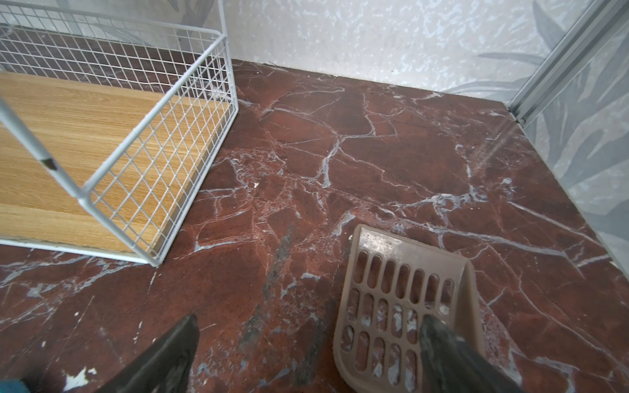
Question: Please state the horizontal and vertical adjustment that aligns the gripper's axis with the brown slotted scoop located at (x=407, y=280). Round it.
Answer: The sideways and vertical offset from the gripper's axis to the brown slotted scoop located at (x=407, y=280) is 0.08 meters right and 0.04 meters down.

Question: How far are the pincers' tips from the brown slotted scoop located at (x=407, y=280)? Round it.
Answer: The brown slotted scoop located at (x=407, y=280) is 0.11 meters away.

